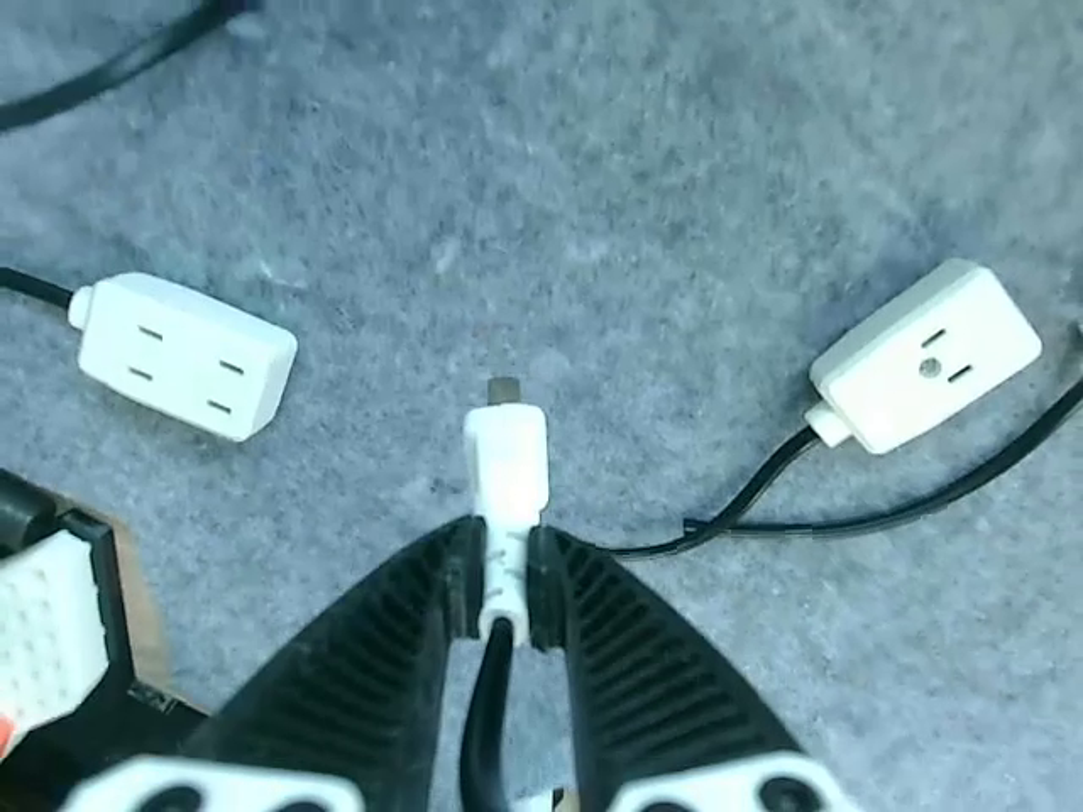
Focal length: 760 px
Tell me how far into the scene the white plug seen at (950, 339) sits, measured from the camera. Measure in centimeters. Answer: 19.4 centimeters or so.
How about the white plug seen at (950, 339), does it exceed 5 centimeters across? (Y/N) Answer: N
